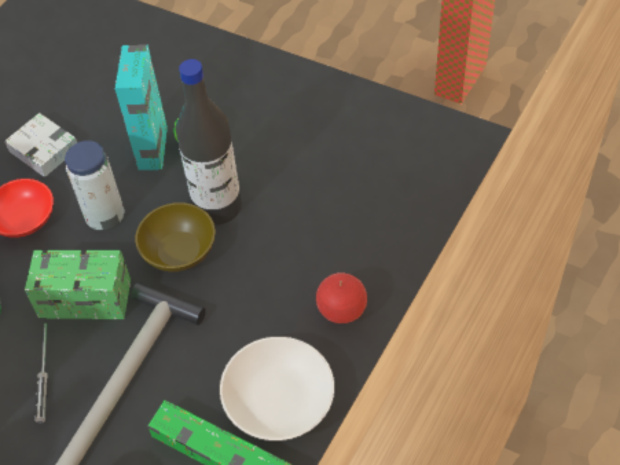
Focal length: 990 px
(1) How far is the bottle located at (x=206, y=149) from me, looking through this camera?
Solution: Somewhere near 1.38 m.
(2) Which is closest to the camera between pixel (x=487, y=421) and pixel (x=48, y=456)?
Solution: Pixel (x=48, y=456), I think.
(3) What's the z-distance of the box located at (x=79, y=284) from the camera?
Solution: It's roughly 1.38 m from the lens.
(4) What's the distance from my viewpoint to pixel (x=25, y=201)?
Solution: Roughly 1.56 m from the viewpoint.
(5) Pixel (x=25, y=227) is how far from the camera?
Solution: It's about 1.53 m away.
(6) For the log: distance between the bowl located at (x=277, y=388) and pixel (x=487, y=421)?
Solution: It comes to 0.45 m.
